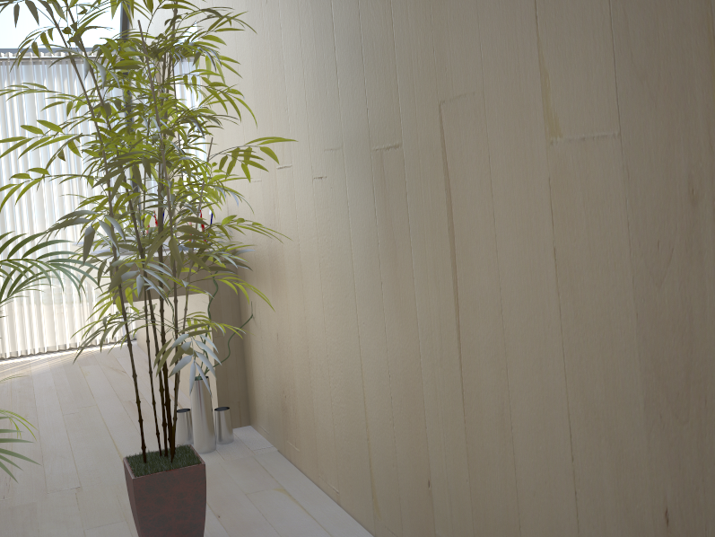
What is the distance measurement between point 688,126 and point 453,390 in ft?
2.91

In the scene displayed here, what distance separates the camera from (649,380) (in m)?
1.26

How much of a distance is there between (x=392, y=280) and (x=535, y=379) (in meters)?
0.59

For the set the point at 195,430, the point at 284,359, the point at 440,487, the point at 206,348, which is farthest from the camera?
the point at 195,430

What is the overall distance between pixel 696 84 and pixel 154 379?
12.8 ft

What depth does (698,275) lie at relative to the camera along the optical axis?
1141 millimetres

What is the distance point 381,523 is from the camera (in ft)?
7.55

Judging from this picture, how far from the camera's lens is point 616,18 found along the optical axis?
1209mm

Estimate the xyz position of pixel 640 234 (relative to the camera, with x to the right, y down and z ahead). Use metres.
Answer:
(0.43, -0.05, 1.23)

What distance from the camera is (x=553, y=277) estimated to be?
144cm

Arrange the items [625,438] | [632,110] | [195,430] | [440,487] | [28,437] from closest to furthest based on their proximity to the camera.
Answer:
[632,110]
[625,438]
[440,487]
[195,430]
[28,437]

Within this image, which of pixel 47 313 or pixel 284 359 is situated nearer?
pixel 284 359

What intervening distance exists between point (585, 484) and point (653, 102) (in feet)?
2.22

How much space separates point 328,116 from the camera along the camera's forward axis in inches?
90.7

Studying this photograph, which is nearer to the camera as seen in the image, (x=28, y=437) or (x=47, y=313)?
(x=28, y=437)

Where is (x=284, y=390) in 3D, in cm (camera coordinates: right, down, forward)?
(-27, 45, 300)

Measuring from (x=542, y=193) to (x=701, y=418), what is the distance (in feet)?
1.52

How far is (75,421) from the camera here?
12.4 ft

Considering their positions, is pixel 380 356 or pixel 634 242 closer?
pixel 634 242

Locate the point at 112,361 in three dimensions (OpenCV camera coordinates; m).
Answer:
(-1.58, 0.60, 5.15)

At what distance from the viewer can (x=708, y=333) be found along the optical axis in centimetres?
114

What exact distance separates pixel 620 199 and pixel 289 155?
157cm

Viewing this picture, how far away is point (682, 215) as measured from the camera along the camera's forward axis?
115 centimetres
